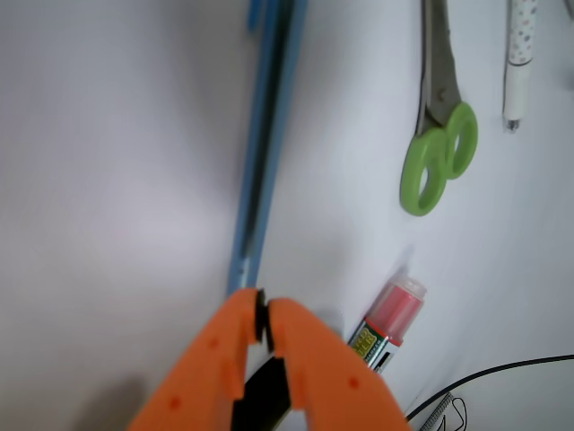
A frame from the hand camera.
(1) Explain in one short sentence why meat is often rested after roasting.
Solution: Resting lets the juices settle so the meat stays moist when cut.
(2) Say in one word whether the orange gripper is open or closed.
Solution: closed
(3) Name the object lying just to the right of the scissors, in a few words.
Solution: a white pen with dark spots
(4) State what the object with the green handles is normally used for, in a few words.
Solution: cutting paper or similar materials
(5) Does pixel (137, 118) appear deeper in the image than the spot at (387, 323)?
Solution: Nope.
